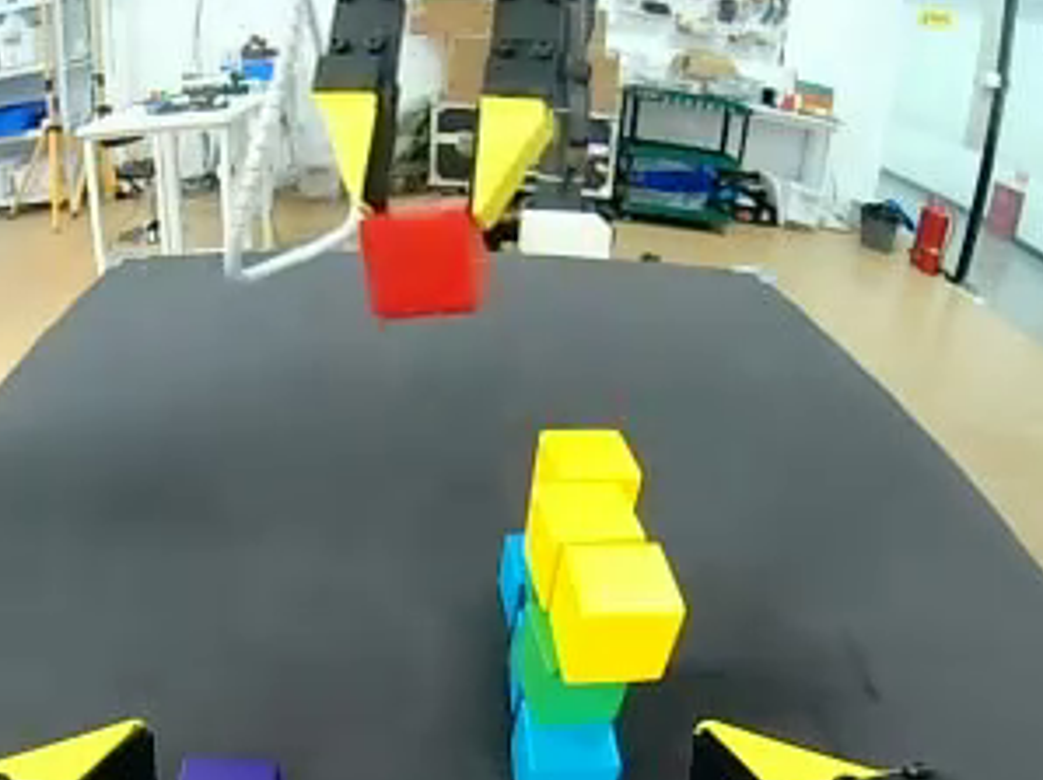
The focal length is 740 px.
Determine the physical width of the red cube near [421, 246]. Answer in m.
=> 0.034 meters
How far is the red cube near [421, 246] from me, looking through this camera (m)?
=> 0.199 meters
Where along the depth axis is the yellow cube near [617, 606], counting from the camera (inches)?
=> 7.6 inches
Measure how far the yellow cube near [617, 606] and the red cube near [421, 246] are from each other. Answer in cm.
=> 11.2 centimeters
